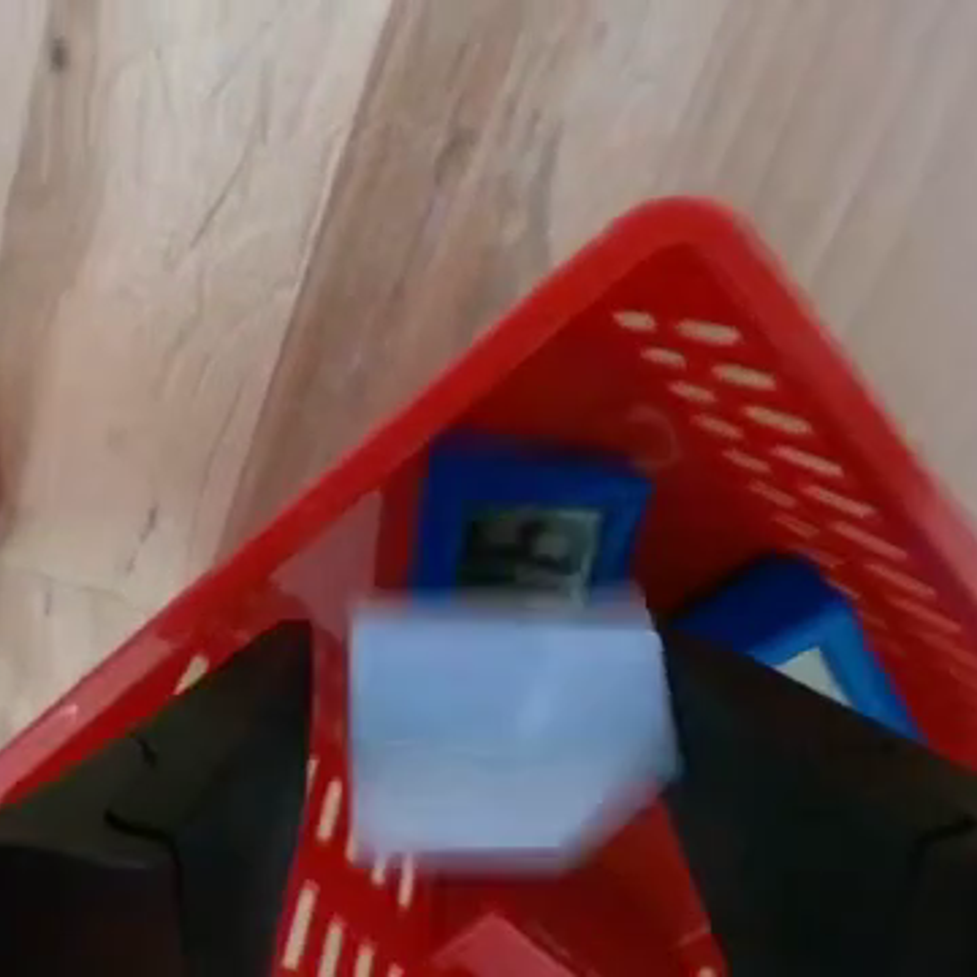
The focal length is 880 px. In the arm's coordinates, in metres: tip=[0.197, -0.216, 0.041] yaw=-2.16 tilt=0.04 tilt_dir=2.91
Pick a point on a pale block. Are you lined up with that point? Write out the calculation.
Pale block: pixel (500, 725)
Where the gripper would land: (474, 651)
Error right in the picture ≈ 0.001 m
Error up in the picture ≈ 0.003 m
Picture right, in the arm's axes = (cos(yaw), sin(yaw)) = (cos(-2.16), sin(-2.16)) = (-0.556, -0.831)
Picture up, in the arm's axes = (-sin(yaw), cos(yaw)) = (0.831, -0.556)
Move = error right × picture right + error up × picture up = 0.001 × (-0.556, -0.831) + 0.003 × (0.831, -0.556) = (0.002, -0.002) m
Target = tip + move = (0.197, -0.216) + (0.002, -0.002) = (0.199, -0.218) m
Length of the move = √(0.002² + (-0.002)²) = 0.003 m
Lined up (within 0.02 m)? 0.003 < 0.02, so yes
